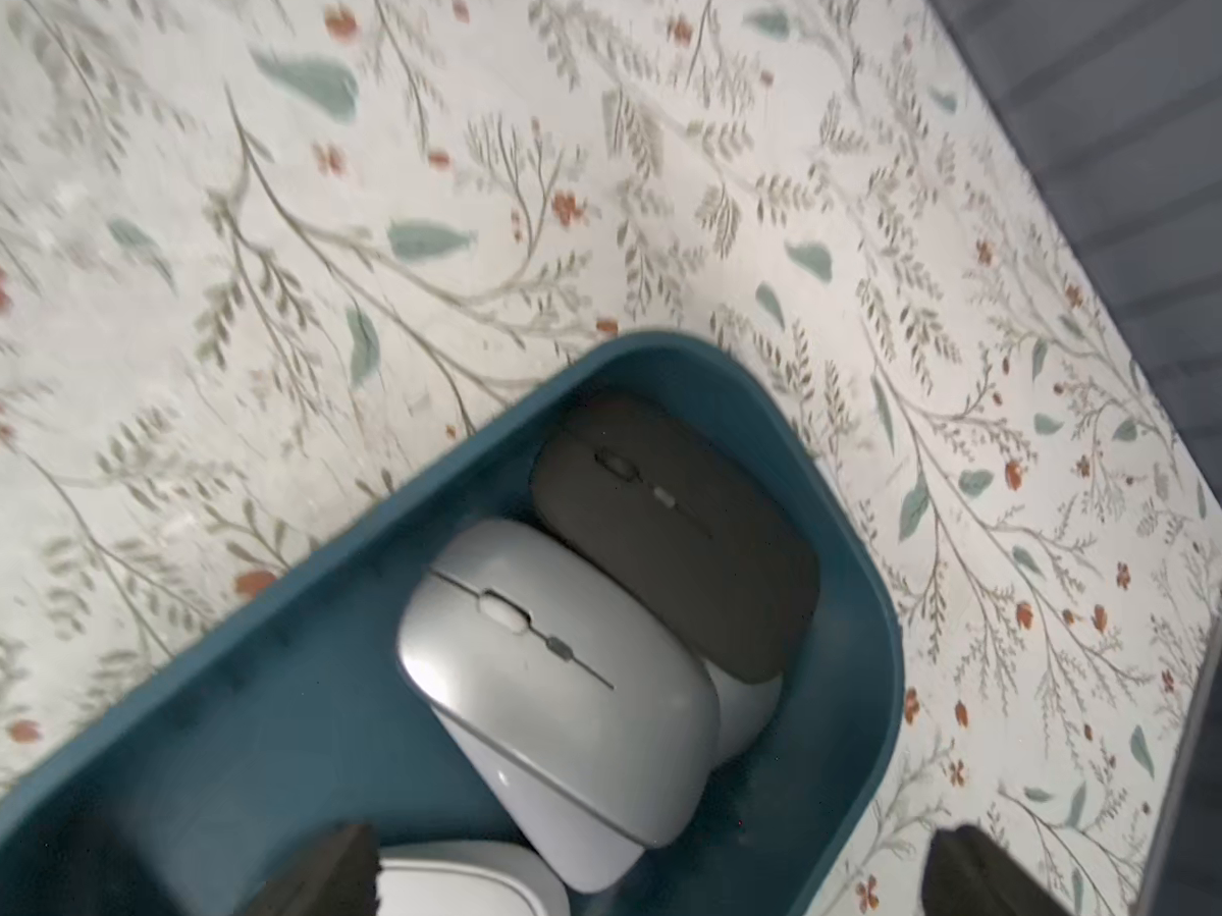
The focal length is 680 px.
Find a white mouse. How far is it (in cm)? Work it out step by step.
Location: (571, 696)
Endpoints: (454, 539), (677, 834)
Size in the image = √((677 - 454)² + (834 - 539)²) = 370 px
Real size ≈ 10.8 cm
Depth = focal length × real size / size in the image = 680 × 10.8 / 370 = 19.8 cm
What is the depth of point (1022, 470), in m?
0.40
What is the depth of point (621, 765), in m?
0.20
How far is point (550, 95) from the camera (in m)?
0.28
